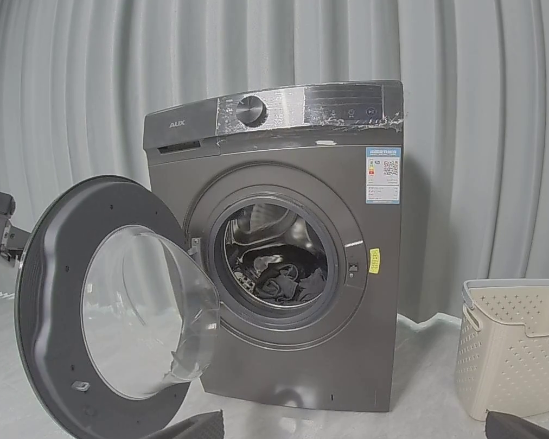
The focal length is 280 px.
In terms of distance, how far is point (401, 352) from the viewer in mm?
893

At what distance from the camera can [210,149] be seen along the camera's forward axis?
0.628 metres

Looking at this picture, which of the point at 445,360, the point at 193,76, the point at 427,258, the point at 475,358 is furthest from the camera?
the point at 193,76

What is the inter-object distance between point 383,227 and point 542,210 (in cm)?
91.0

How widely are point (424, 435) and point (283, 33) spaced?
1.438 m

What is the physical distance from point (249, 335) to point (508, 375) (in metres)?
0.682

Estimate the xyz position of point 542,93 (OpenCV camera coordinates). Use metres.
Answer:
(0.966, -0.551, 0.740)

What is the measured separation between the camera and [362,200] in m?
0.542

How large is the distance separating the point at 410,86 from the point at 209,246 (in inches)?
34.91

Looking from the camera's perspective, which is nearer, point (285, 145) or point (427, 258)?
point (285, 145)

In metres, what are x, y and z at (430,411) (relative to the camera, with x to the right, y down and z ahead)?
(0.427, 0.546, 0.598)

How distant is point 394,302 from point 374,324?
72 millimetres

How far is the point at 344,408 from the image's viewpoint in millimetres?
660

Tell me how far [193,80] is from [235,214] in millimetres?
834

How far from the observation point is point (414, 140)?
95.8 centimetres

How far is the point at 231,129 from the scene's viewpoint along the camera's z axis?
596 mm

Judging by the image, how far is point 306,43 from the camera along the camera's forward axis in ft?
3.338

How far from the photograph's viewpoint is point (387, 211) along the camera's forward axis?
0.528m

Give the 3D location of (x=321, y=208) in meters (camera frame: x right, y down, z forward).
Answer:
(0.096, -0.025, 0.581)

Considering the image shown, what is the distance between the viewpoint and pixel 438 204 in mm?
960

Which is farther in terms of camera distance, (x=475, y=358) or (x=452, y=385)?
(x=452, y=385)

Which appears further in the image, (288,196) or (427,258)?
(427,258)

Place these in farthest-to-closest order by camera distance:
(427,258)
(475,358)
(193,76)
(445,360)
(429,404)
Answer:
(193,76) → (427,258) → (445,360) → (429,404) → (475,358)
